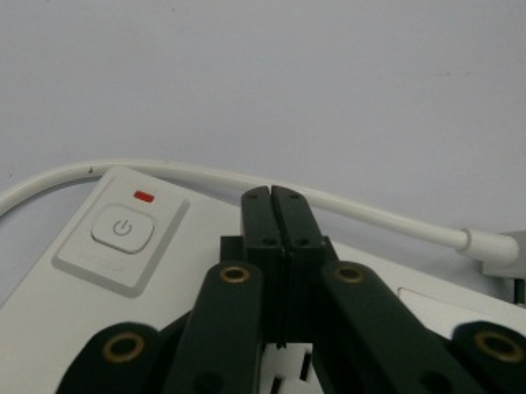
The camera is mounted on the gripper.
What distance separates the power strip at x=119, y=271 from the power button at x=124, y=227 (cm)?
1.5 cm
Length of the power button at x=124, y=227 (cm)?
1.9 cm
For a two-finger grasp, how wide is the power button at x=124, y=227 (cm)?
1.3 cm
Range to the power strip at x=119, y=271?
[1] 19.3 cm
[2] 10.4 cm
[2] 10.4 cm
